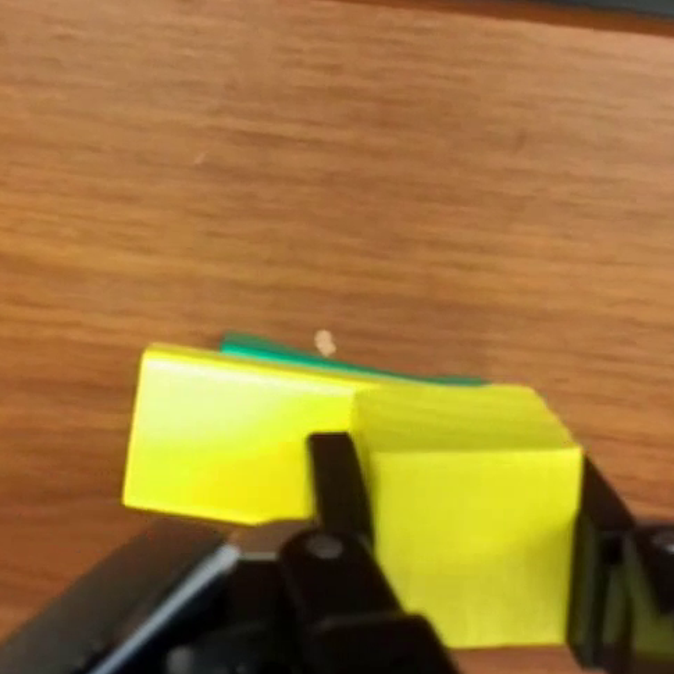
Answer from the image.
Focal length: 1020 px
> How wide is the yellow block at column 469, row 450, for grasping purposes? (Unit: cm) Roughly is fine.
3 cm.
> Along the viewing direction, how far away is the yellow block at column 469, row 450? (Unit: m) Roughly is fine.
0.14 m.
